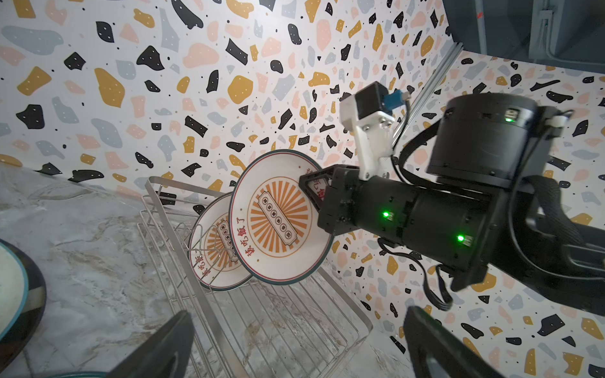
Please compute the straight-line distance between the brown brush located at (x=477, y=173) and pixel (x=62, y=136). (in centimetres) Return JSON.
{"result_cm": null}

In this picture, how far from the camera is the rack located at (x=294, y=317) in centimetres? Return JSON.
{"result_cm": 47.3}

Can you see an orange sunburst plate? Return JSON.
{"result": true}

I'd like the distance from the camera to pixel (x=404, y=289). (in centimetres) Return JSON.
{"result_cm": 76.0}

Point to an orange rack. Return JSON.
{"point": null}

